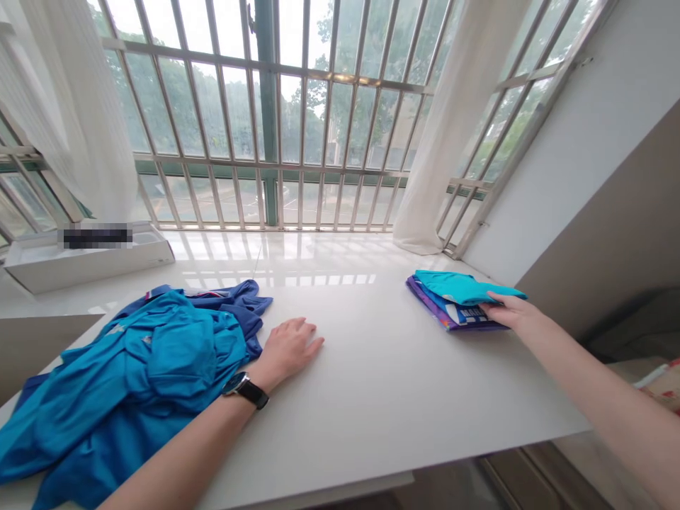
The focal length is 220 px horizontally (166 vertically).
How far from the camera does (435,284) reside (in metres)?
0.579

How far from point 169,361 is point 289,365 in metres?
0.176

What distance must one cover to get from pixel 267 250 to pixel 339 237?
0.453 metres

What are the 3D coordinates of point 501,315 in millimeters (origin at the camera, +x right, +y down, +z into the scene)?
(307, 151, 431)

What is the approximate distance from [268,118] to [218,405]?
1.190m

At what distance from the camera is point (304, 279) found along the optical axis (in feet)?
4.927

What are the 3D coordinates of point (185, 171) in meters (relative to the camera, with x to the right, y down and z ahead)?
(-0.678, -0.482, 0.930)

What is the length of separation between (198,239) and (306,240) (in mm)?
595

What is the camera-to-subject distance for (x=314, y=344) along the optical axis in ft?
1.344

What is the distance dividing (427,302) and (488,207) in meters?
0.634

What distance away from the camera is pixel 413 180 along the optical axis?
1.037 m

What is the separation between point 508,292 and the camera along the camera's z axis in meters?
0.490

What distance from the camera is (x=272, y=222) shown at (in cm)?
121.3

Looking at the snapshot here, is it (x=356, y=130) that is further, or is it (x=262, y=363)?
(x=356, y=130)

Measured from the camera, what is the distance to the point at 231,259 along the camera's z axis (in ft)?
4.405

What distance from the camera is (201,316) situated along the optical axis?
415 mm

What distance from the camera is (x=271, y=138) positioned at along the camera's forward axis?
36.65 inches

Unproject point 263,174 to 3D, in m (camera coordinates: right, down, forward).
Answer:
(-0.376, -0.522, 1.055)

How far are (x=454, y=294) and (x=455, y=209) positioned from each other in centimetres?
75.4
